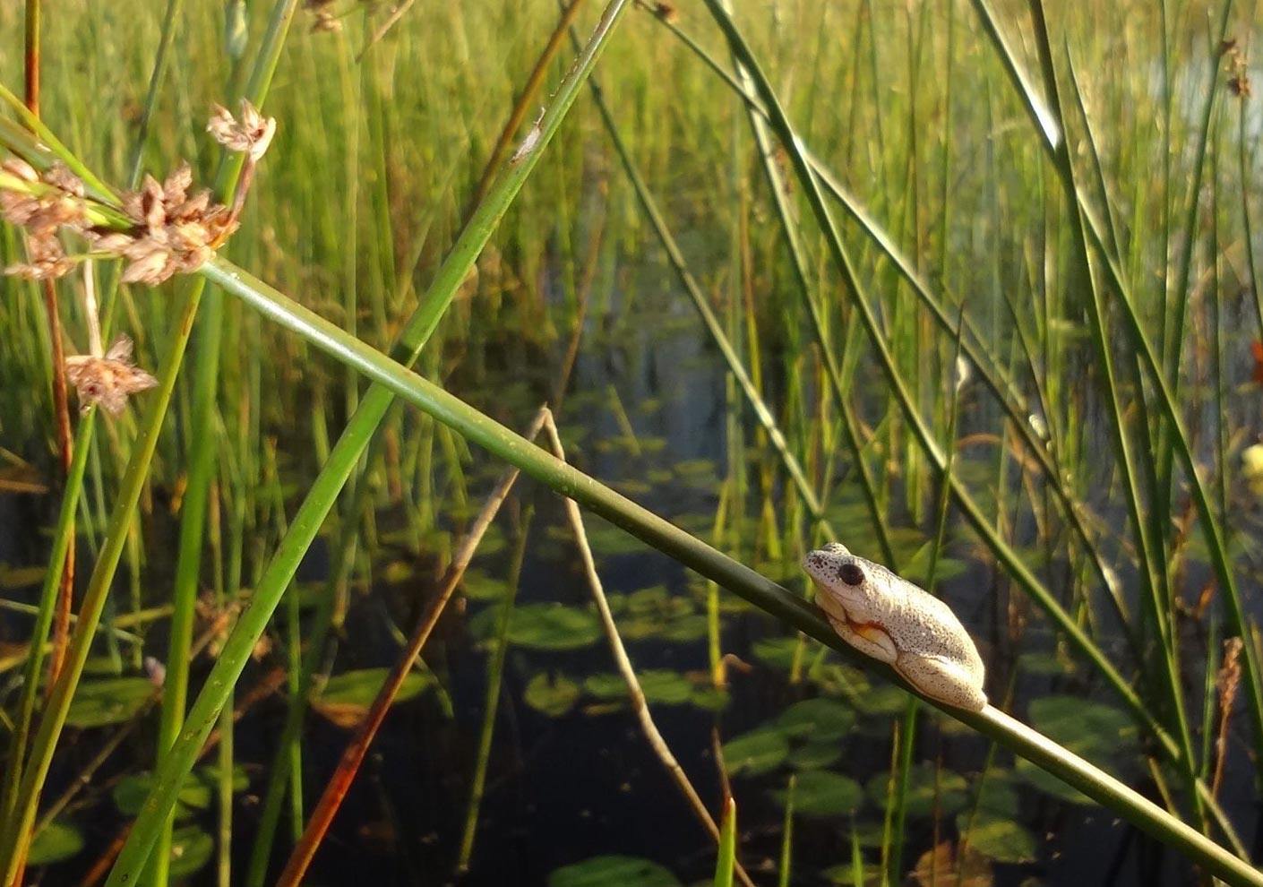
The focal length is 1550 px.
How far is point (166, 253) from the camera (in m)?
0.12
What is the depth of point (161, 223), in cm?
12.6
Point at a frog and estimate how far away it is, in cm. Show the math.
Pixel: (898, 625)
Endpoints: (809, 554), (985, 698)
Size in pixels = sqrt((985 - 809)**2 + (698 - 554)**2) = 227 px
Actual size ~ 2.7 cm
Depth = focal length * actual size / size in pixels = 1550 * 2.7 / 227 = 18.4 cm
